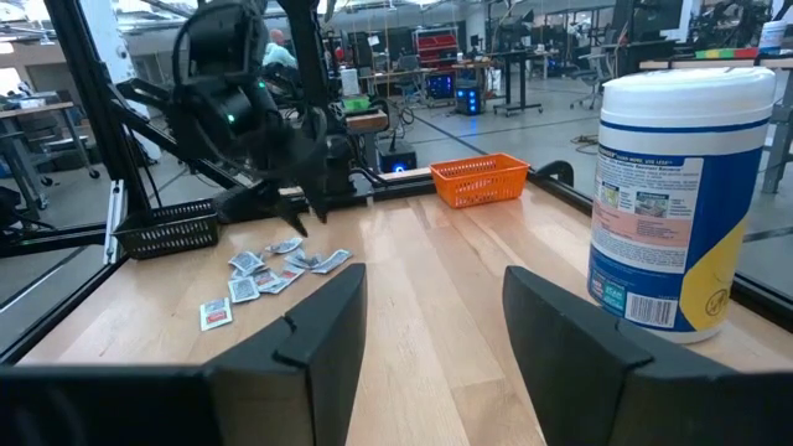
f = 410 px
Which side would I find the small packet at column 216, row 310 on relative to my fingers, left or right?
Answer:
Left
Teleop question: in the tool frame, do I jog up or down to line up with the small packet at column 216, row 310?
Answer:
Down
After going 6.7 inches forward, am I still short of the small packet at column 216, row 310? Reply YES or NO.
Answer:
YES
